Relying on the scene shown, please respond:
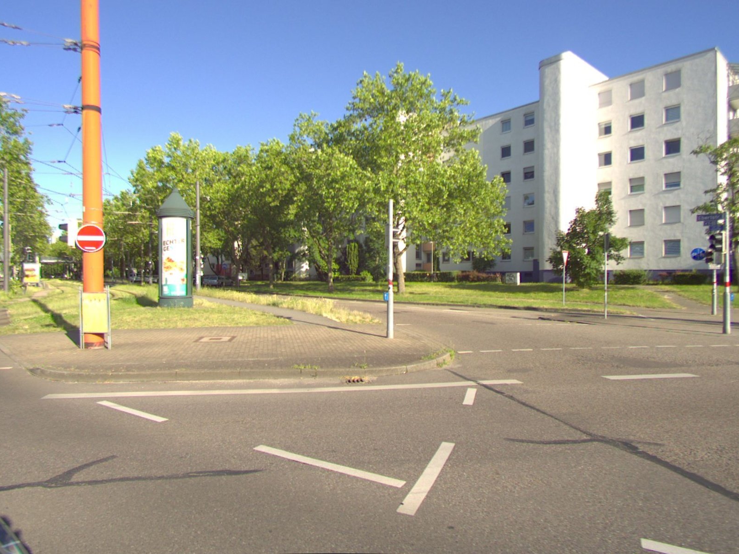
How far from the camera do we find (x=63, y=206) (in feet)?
99.8

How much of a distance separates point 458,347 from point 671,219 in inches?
1532

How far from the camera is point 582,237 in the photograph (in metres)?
33.5

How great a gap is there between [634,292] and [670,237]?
44.4 feet

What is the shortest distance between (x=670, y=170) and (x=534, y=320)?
31.5 m

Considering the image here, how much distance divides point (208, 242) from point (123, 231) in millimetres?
12620

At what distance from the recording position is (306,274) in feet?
240

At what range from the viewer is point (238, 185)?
44.8m

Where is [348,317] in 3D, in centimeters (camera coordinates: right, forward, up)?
(-74, 1577, -134)

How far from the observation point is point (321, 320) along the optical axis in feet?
51.5

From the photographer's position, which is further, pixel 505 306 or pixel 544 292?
pixel 544 292

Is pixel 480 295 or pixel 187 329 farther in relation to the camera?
pixel 480 295

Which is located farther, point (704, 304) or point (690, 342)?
point (704, 304)

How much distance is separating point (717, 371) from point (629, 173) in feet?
133

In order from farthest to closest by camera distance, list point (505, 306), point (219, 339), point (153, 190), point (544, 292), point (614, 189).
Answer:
1. point (614, 189)
2. point (153, 190)
3. point (544, 292)
4. point (505, 306)
5. point (219, 339)

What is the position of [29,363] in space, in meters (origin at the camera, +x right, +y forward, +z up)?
(-6.45, 8.32, -1.60)

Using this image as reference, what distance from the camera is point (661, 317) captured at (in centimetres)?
2000

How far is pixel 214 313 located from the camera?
61.8ft

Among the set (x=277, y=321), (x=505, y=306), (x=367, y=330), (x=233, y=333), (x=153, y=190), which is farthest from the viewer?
(x=153, y=190)

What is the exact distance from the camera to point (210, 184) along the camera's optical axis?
48117 mm

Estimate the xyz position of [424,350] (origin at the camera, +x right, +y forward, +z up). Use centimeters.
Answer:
(116, 997, -153)

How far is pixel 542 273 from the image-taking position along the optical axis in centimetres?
4417

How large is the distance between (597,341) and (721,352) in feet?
7.66
